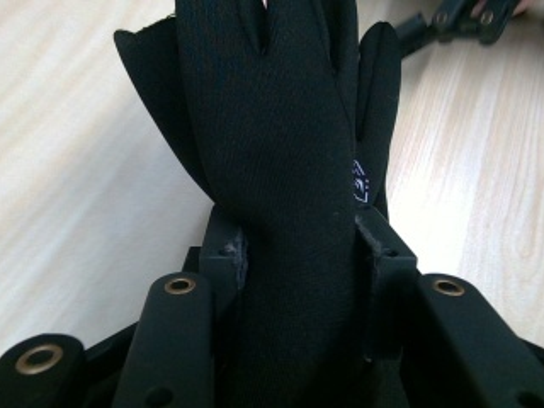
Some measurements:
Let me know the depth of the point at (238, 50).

0.083 metres.

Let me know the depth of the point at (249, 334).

0.084 metres.

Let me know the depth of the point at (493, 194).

0.225 metres.

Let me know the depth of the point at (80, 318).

0.161 metres.

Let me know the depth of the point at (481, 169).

0.230 metres.

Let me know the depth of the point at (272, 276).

0.086 metres.

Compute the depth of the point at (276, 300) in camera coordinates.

Roughly 0.084 metres.

